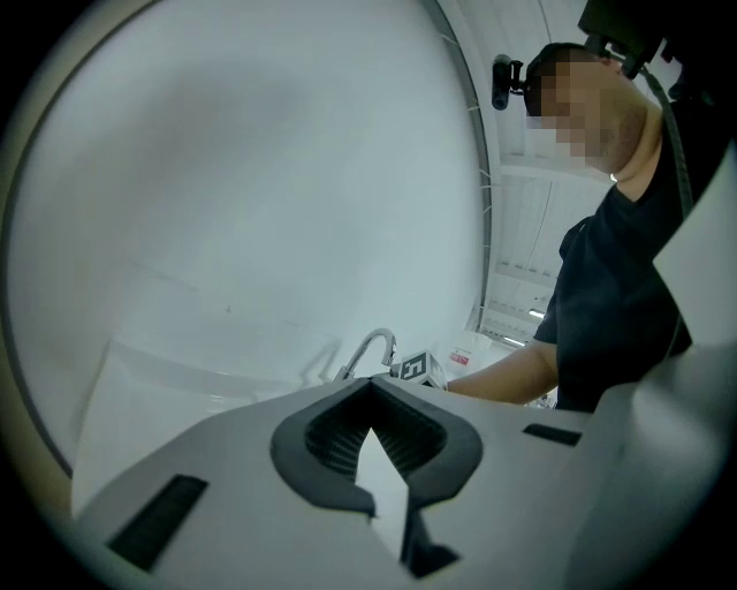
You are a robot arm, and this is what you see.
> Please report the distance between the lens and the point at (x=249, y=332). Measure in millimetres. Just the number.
312
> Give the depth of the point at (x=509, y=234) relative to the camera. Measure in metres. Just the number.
2.012
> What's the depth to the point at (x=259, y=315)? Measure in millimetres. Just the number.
322
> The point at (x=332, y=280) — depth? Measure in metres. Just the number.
0.444
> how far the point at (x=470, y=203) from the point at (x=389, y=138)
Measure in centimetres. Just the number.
118.6
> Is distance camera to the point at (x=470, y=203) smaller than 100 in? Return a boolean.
true
